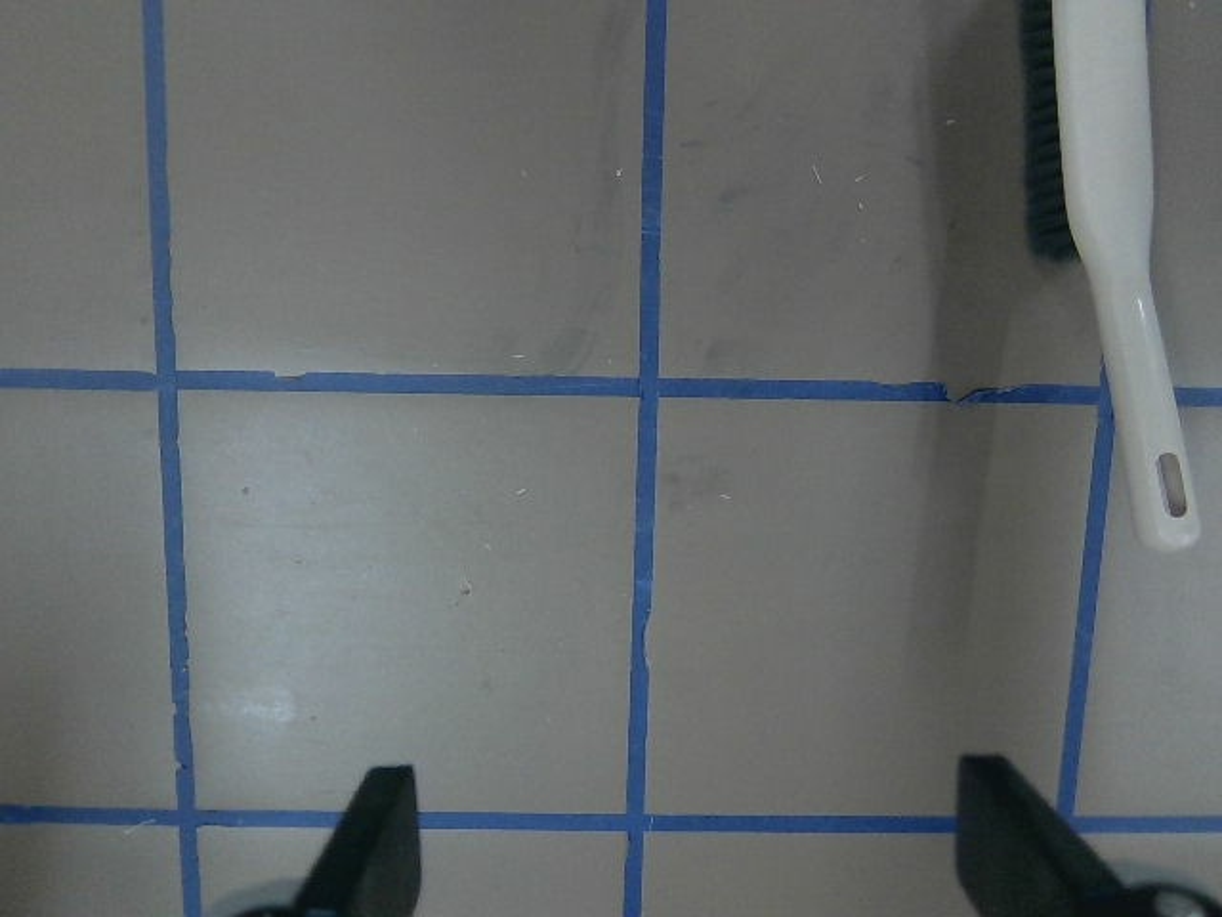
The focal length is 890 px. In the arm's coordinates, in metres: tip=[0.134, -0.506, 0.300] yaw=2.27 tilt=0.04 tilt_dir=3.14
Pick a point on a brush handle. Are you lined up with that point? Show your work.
Brush handle: at (1096, 33)
Going straight down, the gripper lands at: (630, 526)
Error right in the picture ≈ 0.205 m
Error up in the picture ≈ 0.221 m
Picture right, in the arm's axes = (cos(yaw), sin(yaw)) = (cos(2.27), sin(2.27)) = (-0.644, 0.765)
Picture up, in the arm's axes = (-sin(yaw), cos(yaw)) = (-0.765, -0.644)
Move = error right × picture right + error up × picture up = 0.205 × (-0.644, 0.765) + 0.221 × (-0.765, -0.644) = (-0.301, 0.015) m
Target = tip + move = (0.134, -0.506) + (-0.301, 0.015) = (-0.167, -0.491) m
Distance to move = √((-0.301)² + 0.015²) = 0.301 m
Lined up (within 0.02 m)? 0.301 ≥ 0.02, so no
